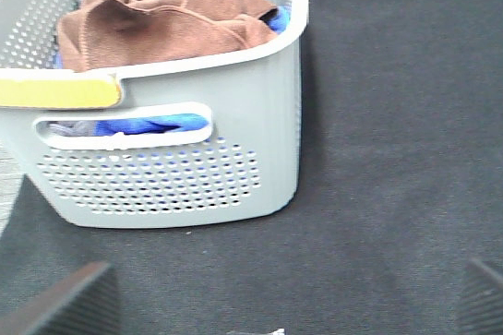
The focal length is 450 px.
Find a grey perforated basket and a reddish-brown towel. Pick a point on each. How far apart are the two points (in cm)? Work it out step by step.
Grey perforated basket: pixel (182, 76), depth ~ 28.3 cm
Reddish-brown towel: pixel (163, 20), depth ~ 45.5 cm
Gap across the image ~ 10.9 cm
Depth gap = 45.5 - 28.3 = 17.2 cm
Total distance = sqrt(gap across the image**2 + depth gap**2) = sqrt(10.9**2 + 17.2**2) = 20.4 cm
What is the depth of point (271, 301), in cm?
38.2
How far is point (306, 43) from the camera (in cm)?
61.7
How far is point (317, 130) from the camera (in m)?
0.510
